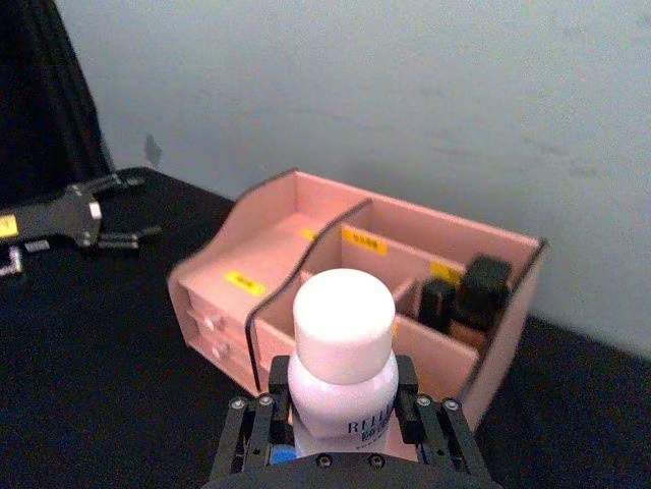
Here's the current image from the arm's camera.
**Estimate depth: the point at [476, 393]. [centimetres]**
27.2 centimeters

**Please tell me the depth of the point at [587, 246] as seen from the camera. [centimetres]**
38.9 centimeters

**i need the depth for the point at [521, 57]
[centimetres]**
35.3 centimeters

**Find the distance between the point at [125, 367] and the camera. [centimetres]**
40.0 centimeters

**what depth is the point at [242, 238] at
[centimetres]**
43.4 centimeters

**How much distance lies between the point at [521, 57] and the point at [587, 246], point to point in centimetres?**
19.0 centimeters

